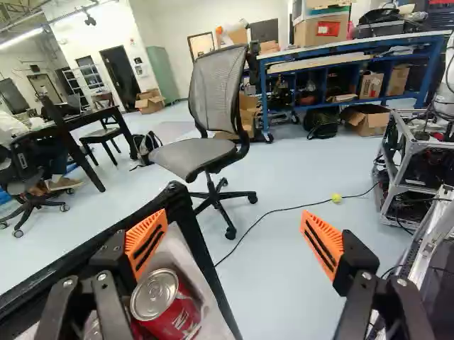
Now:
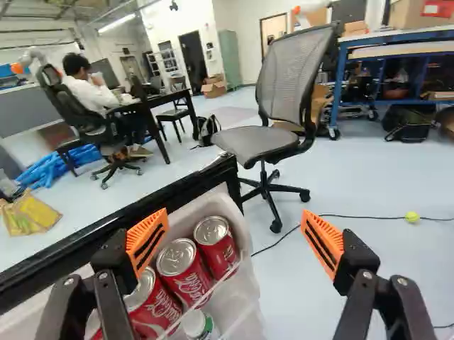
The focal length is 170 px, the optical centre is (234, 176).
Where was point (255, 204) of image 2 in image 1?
[208, 215]
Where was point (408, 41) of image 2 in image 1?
[310, 57]
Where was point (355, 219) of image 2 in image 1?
[296, 210]
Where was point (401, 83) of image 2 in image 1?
[311, 92]
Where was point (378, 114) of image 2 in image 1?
[299, 118]
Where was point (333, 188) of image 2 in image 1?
[274, 186]
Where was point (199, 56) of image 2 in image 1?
[128, 71]
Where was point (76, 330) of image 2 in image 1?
on the gripper
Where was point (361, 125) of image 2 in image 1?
[288, 128]
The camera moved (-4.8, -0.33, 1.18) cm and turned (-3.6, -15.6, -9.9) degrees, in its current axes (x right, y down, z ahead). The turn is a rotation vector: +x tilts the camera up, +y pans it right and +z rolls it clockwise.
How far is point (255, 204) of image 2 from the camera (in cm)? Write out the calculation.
In image 1: (208, 215)
Lens distortion: small
With the camera's turn undone = (208, 215) rotated by (3.6, 15.6, 9.9) degrees = (249, 203)
Disparity in x = 249 − 255 = -6 px, too small to triangulate
Depth by eye ≈ 133.1 cm
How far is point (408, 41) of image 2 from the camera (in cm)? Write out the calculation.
In image 1: (310, 57)
Lens distortion: too large to triangulate
Depth by eye ≈ 145.5 cm
